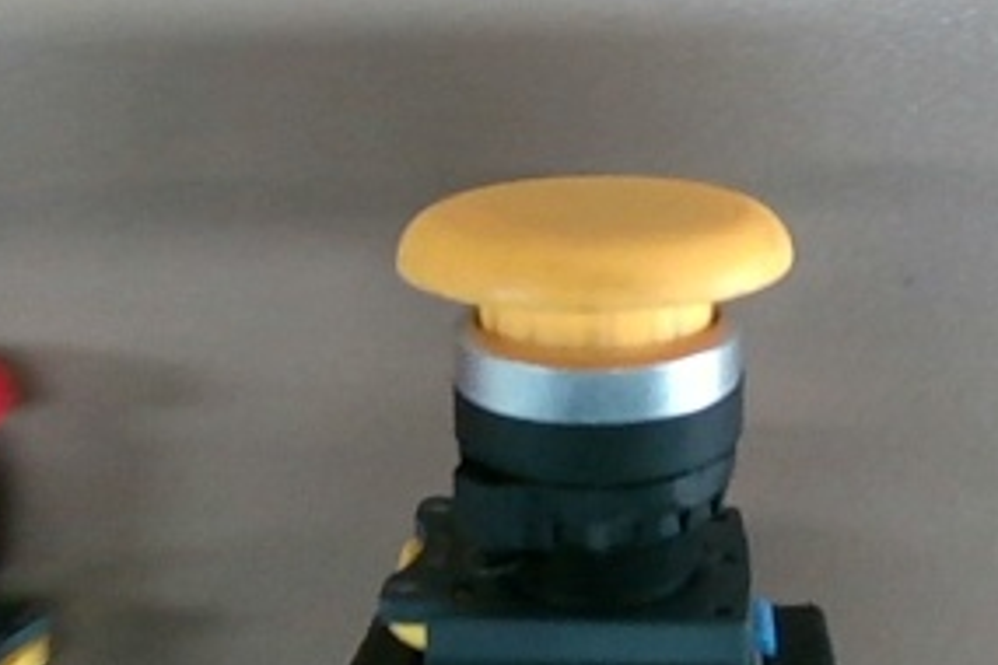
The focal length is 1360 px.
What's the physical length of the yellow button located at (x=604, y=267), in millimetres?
It's about 40 millimetres long.
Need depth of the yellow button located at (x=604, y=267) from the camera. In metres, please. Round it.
Its depth is about 0.13 metres.
